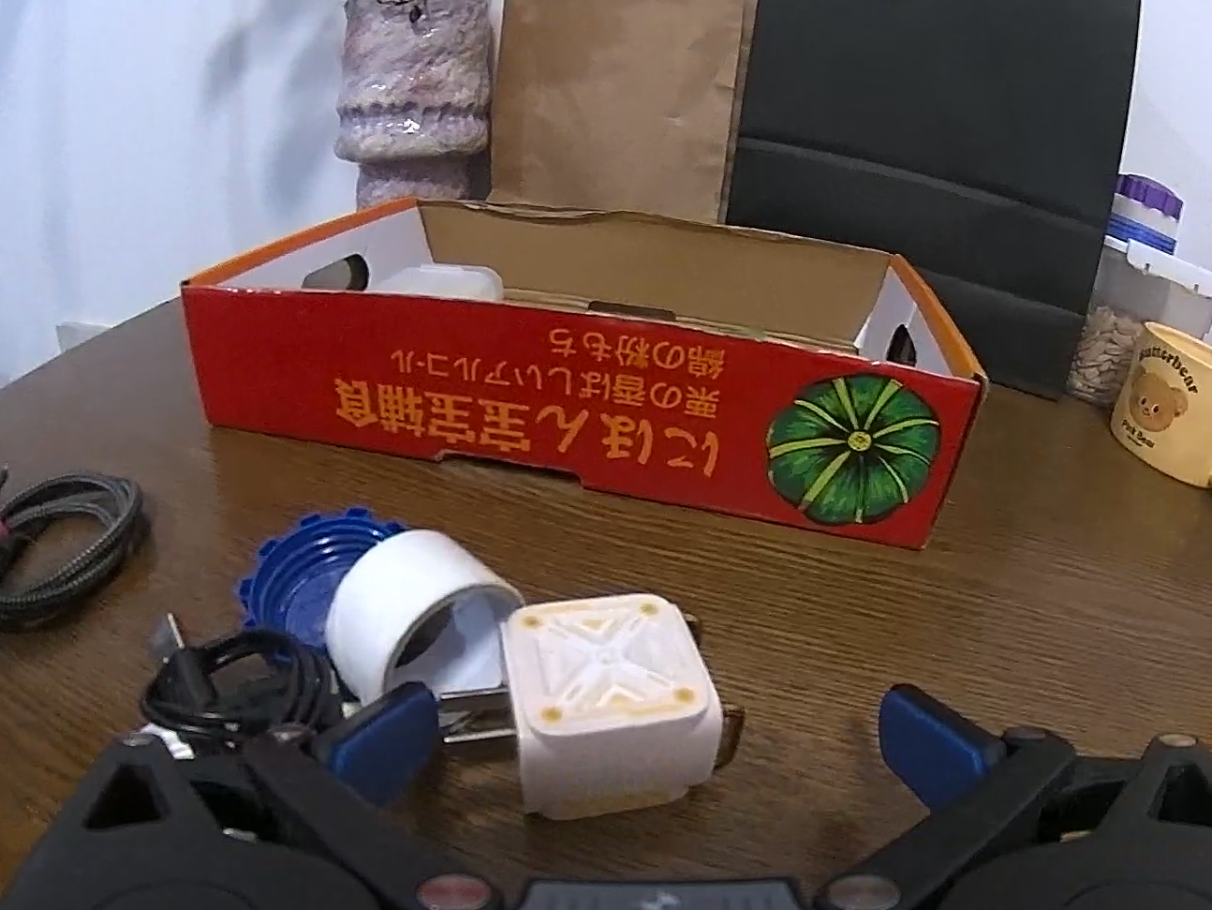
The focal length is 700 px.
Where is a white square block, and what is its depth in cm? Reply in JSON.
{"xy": [610, 697], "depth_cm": 13.6}
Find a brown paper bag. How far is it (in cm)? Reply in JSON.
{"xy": [614, 83], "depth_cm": 44.0}
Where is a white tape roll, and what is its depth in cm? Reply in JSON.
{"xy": [413, 608], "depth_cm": 13.5}
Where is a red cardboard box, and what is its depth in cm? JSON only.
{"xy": [568, 430], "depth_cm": 24.4}
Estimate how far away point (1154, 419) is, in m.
0.343
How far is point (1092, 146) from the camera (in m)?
0.328
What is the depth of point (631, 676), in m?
0.141
